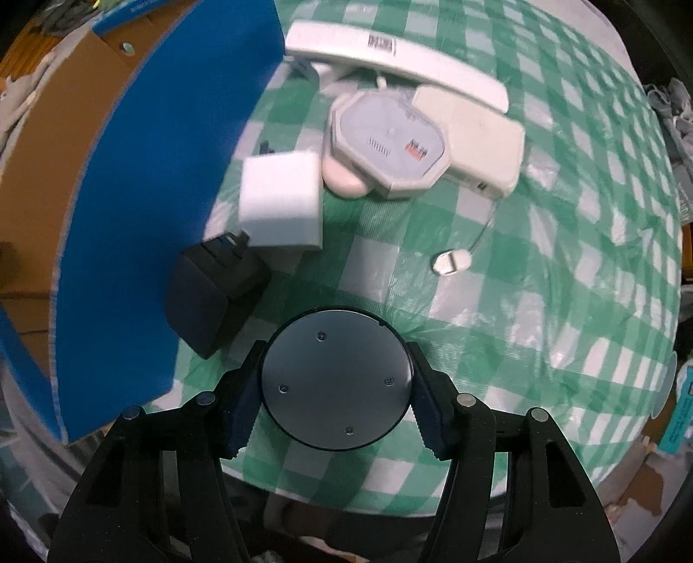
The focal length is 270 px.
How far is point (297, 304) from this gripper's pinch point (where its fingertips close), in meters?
0.038

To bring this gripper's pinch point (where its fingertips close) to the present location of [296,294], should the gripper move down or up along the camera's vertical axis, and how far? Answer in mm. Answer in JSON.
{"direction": "up", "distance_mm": 29}

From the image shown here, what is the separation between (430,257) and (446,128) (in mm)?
74

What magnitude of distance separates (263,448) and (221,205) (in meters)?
0.159

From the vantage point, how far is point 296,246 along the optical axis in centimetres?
13.2

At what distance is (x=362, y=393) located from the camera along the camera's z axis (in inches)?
3.66

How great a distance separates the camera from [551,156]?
130mm

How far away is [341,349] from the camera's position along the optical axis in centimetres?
9.6

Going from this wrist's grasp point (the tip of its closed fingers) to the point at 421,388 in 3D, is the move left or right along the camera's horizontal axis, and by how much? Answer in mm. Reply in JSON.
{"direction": "right", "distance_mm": 29}

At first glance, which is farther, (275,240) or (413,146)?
(275,240)

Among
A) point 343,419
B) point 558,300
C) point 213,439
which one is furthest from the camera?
point 558,300

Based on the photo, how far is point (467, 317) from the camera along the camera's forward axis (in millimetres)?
136

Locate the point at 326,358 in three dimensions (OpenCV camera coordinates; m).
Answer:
(-0.003, 0.028, 0.095)

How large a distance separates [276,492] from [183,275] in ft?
0.525

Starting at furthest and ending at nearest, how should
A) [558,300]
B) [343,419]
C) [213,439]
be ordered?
[558,300] > [343,419] > [213,439]

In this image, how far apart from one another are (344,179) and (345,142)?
2.3cm

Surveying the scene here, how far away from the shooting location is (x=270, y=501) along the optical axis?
14.5 centimetres

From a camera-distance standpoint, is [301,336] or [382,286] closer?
[301,336]

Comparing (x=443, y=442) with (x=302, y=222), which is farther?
(x=302, y=222)

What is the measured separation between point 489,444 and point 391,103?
5.49 inches

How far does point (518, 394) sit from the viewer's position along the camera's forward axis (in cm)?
13.0

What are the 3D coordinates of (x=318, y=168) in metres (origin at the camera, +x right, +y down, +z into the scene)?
(-0.009, -0.058, 0.130)

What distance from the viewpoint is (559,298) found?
0.420ft

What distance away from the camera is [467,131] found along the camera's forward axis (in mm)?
121

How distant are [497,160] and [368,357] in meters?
0.125

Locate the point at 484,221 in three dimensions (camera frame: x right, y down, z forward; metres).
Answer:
(0.086, -0.034, 0.136)

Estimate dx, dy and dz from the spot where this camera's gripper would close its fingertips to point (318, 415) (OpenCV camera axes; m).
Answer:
(-0.008, 0.014, -0.036)
